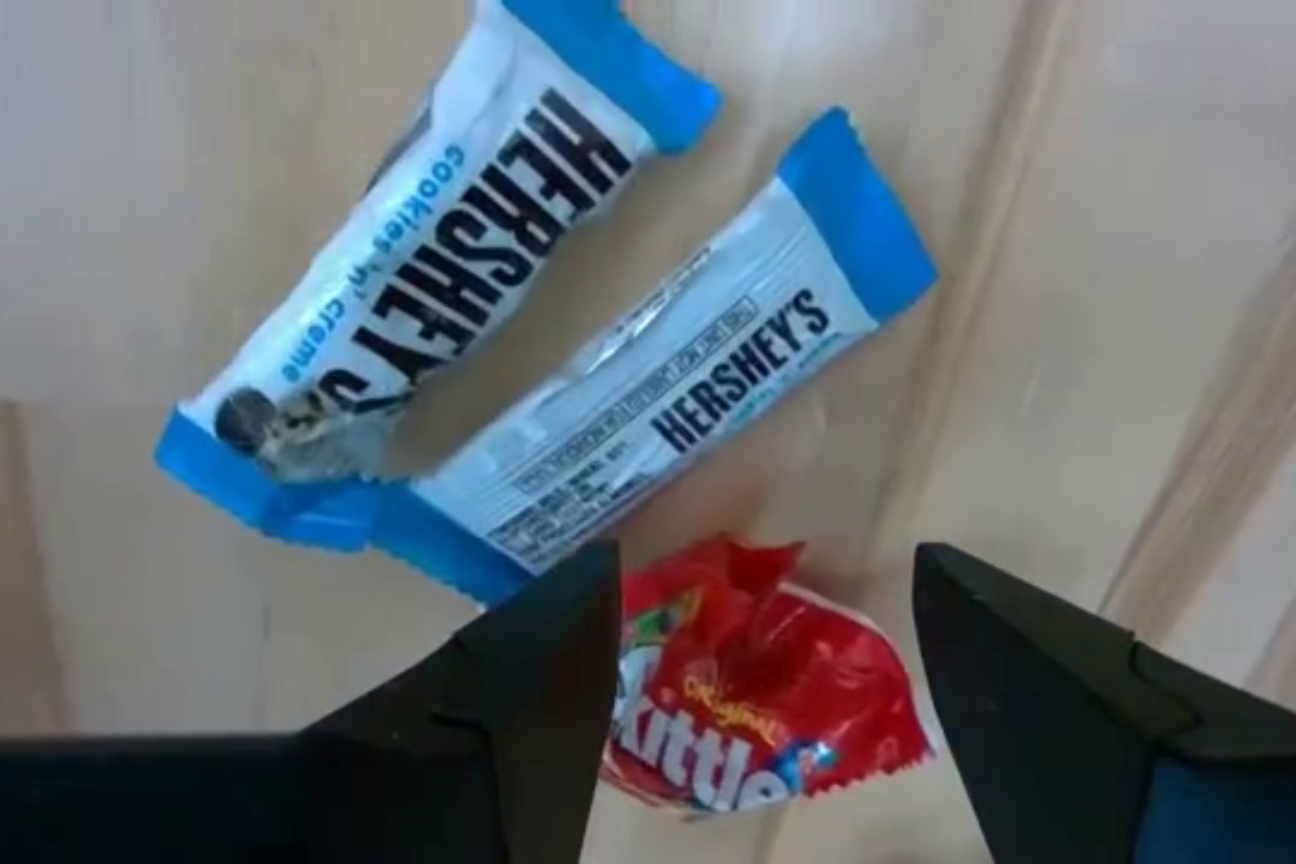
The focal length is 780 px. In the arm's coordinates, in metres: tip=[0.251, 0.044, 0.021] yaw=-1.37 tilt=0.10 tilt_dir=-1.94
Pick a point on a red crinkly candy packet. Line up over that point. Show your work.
Red crinkly candy packet: pixel (766, 716)
Going straight down, the gripper lands at: (744, 481)
Offset right in the picture ≈ 0.002 m
Offset up in the picture ≈ -0.037 m
Picture right, in the arm's axes = (cos(yaw), sin(yaw)) = (cos(-1.37), sin(-1.37)) = (0.199, -0.980)
Picture up, in the arm's axes = (-sin(yaw), cos(yaw)) = (0.980, 0.199)
Move = offset right * picture right + offset up * picture up = 0.002 * (0.199, -0.980) + (-0.037) * (0.980, 0.199) = (-0.036, -0.009) m
Target = tip + move = (0.251, 0.044) + (-0.036, -0.009) = (0.215, 0.035) m
Distance to move = sqrt((-0.036)^2 + (-0.009)^2) = 0.037 m
Lined up to begin with (within 0.02 m)? 0.037 >= 0.02, so no
